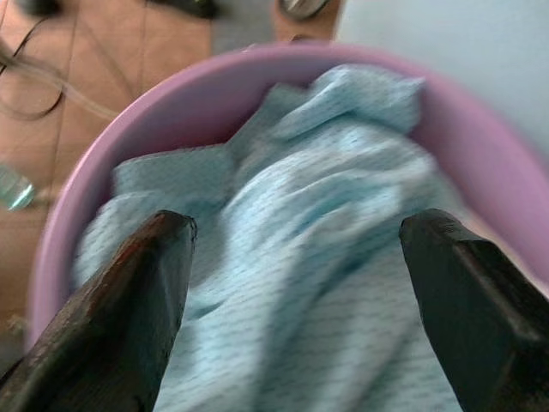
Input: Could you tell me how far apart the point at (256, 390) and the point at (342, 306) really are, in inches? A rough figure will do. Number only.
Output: 2
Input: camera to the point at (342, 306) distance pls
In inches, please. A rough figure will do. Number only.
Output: 5
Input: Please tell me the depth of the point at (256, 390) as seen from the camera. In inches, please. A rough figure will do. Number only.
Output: 5
